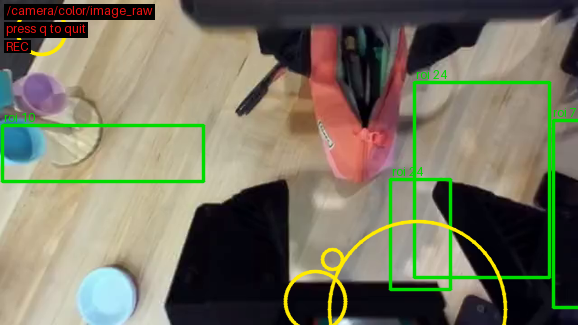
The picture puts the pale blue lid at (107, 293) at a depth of 44.2 cm.
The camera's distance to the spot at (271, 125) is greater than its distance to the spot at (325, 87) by 7.6 cm.
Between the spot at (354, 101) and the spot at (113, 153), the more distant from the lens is the spot at (113, 153).
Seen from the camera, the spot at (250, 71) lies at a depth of 46.2 cm.
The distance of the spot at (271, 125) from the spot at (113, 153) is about 23.4 cm.
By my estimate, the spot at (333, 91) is 36.4 cm from the camera.
